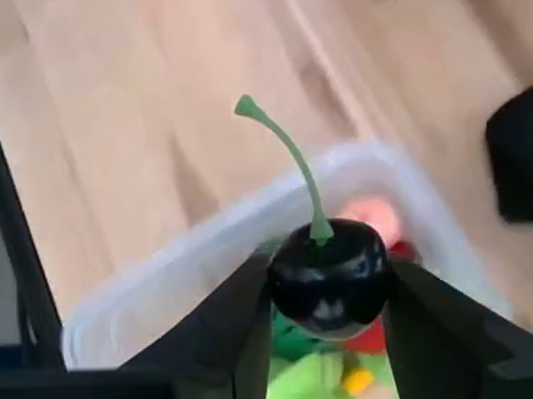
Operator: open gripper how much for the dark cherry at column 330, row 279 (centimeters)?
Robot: 2.5
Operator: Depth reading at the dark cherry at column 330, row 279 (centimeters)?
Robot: 9.2
